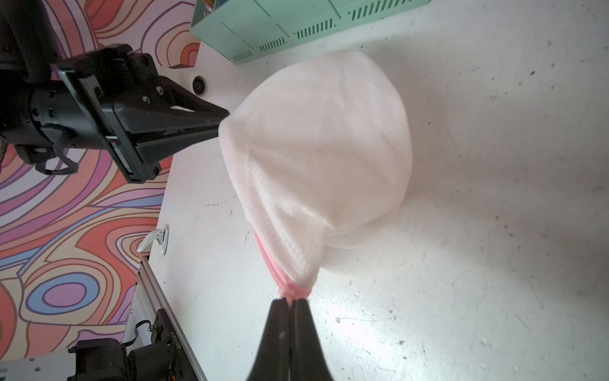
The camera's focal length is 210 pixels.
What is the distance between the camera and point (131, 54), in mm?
193

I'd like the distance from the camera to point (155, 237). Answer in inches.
19.5

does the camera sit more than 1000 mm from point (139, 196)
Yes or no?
No

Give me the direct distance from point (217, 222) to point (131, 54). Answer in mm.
247

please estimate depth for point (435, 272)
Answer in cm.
16.0

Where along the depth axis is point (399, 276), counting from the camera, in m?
0.175

